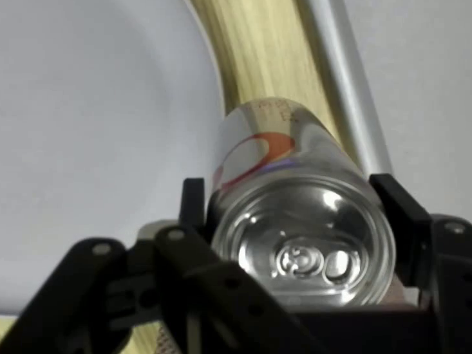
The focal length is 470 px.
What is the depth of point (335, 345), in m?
0.084
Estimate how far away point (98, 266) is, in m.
0.109
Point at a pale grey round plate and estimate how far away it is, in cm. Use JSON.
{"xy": [4, 93], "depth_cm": 27.6}
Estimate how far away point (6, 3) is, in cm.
25.8
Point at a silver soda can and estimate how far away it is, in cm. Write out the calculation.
Position in the image: (295, 212)
Endpoints: (209, 212), (376, 195)
Apparent size = sqrt((376 - 209)**2 + (212 - 195)**2) = 168 px
True size ~ 5.0 cm
Distance from the camera = focal length * true size / apparent size = 470 * 5.0 / 168 = 14.0 cm
